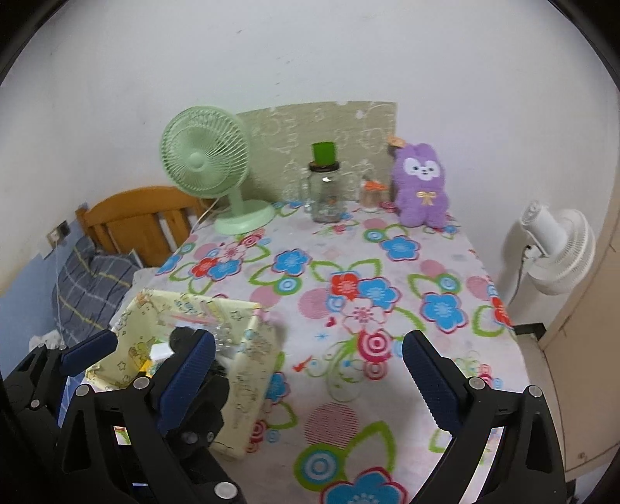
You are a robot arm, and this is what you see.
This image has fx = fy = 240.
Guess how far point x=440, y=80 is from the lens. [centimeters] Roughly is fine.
40 cm
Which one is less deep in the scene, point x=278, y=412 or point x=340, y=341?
point x=278, y=412
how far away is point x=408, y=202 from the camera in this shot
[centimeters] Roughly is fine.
50 cm
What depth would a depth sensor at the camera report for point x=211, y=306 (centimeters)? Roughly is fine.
26 cm
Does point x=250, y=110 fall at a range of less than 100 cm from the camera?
yes
